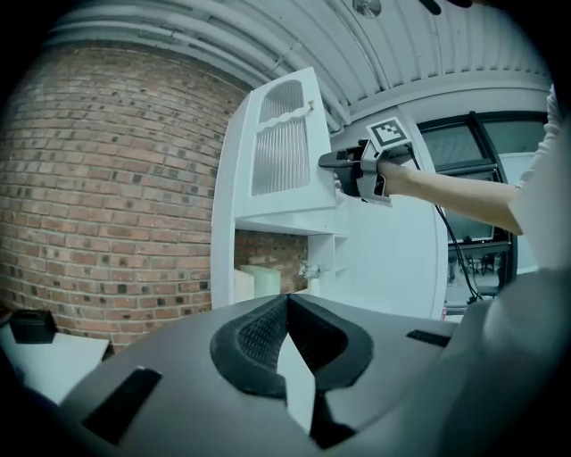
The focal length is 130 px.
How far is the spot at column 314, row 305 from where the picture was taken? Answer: 0.09 m
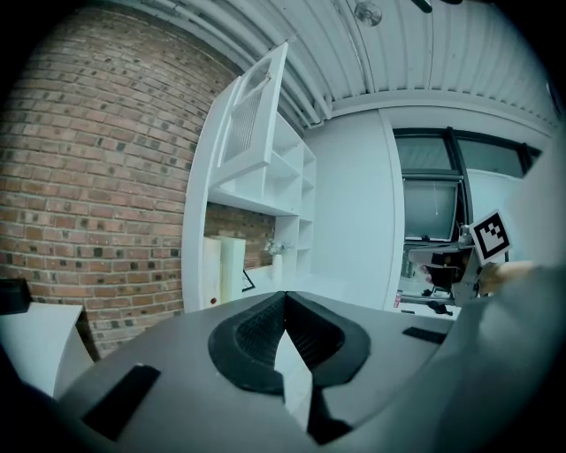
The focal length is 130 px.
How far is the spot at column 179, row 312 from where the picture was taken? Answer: 0.55 m
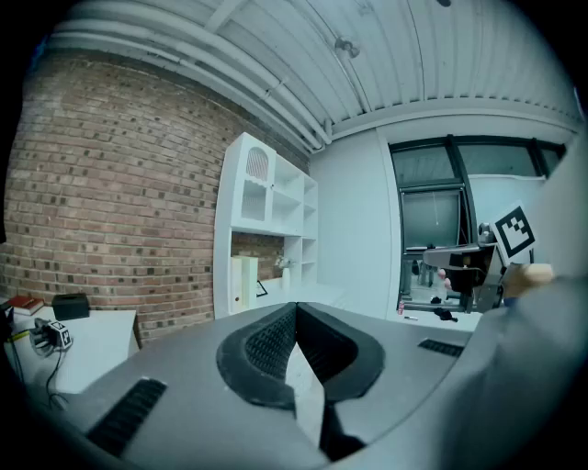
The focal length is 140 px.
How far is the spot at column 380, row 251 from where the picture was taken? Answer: 1.33 m
